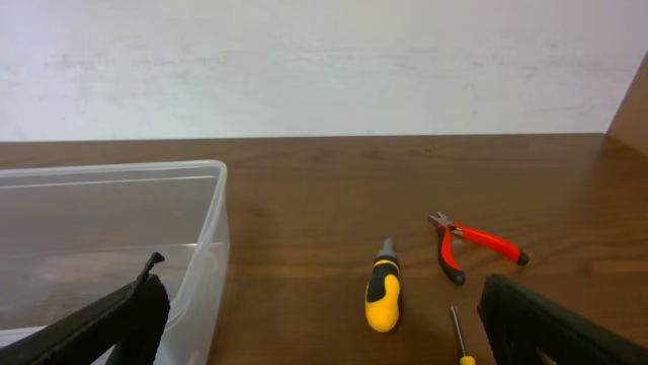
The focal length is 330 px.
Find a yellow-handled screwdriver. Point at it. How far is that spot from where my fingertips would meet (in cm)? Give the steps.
Where the fingertips would meet: at (320, 302), depth ≈ 9.5 cm
Yellow-handled screwdriver: at (381, 295), depth ≈ 26.6 cm
Ahead = object depth − fingertip depth = 26.6 − 9.5 = 17.1 cm
Right of the fingertips ≈ 4.9 cm
Down from the fingertips ≈ 5.8 cm
Total distance = √(ahead² + right² + down²) = √(17.1² + 4.9² + 5.8²) = 18.7 cm
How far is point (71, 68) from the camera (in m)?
0.538
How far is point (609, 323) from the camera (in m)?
0.272
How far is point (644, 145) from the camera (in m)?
0.548
